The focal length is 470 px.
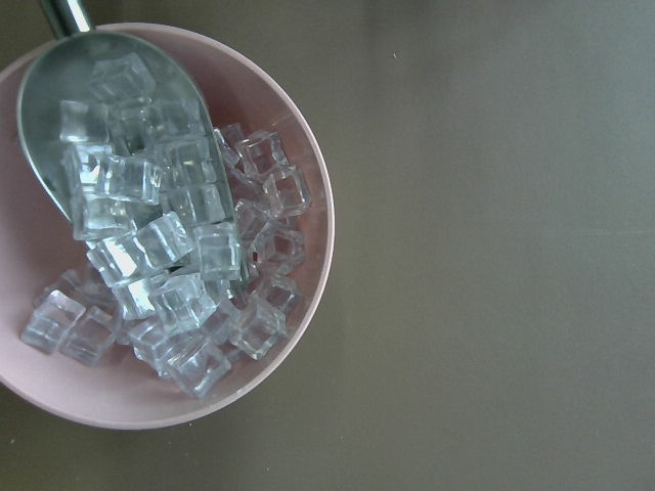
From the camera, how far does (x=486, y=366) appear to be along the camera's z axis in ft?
1.052

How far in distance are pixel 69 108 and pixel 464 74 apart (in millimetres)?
245

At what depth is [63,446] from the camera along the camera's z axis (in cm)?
32.0

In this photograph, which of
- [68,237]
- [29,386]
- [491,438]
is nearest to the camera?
[29,386]

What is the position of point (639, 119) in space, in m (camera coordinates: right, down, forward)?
(0.214, -0.086, 0.323)

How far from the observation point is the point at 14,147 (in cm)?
25.8

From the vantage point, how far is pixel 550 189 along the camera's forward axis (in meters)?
0.323

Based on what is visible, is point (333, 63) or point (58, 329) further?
point (333, 63)

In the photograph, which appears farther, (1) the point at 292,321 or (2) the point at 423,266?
(2) the point at 423,266

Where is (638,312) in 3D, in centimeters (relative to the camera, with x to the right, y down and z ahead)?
(21.2, 4.7, 32.1)

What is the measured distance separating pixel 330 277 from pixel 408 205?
0.073 m

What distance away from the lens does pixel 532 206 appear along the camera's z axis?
322 millimetres

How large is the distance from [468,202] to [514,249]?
4.5 cm

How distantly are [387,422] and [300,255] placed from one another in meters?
0.134

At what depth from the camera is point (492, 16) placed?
325 millimetres

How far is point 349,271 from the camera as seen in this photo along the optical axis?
0.322m

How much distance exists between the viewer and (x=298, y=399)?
32.0 cm

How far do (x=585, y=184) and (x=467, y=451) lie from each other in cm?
19.9

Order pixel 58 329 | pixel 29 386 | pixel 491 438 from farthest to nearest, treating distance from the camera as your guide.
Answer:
pixel 491 438
pixel 58 329
pixel 29 386

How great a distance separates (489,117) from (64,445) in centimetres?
36.7

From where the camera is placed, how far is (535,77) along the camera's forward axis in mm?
324

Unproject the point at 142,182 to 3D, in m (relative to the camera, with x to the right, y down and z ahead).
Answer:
(-0.091, -0.030, 0.232)
